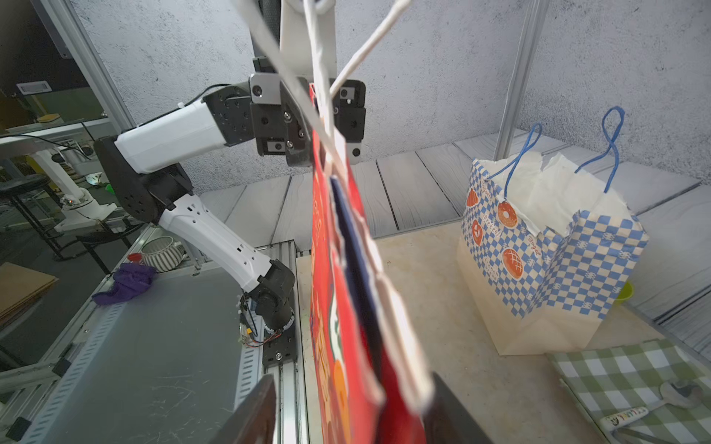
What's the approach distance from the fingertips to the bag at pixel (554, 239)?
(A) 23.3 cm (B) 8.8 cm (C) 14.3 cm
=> (A) 23.3 cm
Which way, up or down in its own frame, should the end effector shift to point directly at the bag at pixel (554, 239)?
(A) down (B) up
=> (A) down
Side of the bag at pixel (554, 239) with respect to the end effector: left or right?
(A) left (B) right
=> (B) right
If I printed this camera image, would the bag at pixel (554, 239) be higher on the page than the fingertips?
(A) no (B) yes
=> (B) yes
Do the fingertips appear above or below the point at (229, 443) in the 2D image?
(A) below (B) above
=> (B) above
